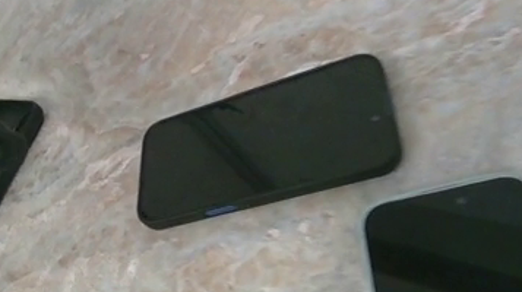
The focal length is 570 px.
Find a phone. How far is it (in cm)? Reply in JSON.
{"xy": [312, 132], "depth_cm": 29.9}
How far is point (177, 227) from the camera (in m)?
0.325
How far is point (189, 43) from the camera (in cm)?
40.3
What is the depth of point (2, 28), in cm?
55.8
